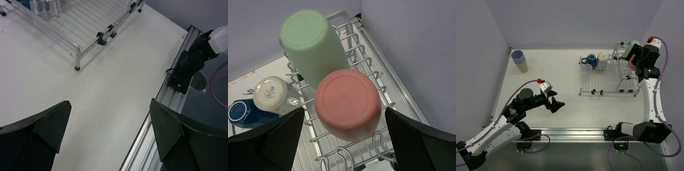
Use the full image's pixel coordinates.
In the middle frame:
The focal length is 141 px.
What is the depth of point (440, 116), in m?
0.38
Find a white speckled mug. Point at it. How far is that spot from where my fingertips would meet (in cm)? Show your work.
Where the fingertips would meet: pixel (343, 104), depth ≈ 14.9 cm
White speckled mug: pixel (272, 94), depth ≈ 32.9 cm
Forward = object depth - fingertip depth = 32.9 - 14.9 = 18.0 cm
Right of the fingertips ≈ -16.9 cm
Down from the fingertips ≈ -0.2 cm
Total distance = sqrt(forward^2 + right^2 + down^2) = sqrt(18.0^2 + (-16.9)^2 + (-0.2)^2) = 24.7 cm
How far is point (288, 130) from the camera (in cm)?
10.2
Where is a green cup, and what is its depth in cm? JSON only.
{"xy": [312, 44], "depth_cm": 13.6}
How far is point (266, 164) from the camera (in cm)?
7.4
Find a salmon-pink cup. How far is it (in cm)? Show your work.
Position in the image: (347, 103)
Edges: (319, 120), (378, 91)
Apparent span = sqrt((378 - 319)^2 + (120 - 91)^2) = 66 px
Physical span ≈ 5.6 cm
Depth = focal length * physical span / apparent span = 141 * 5.6 / 66 = 12.0 cm
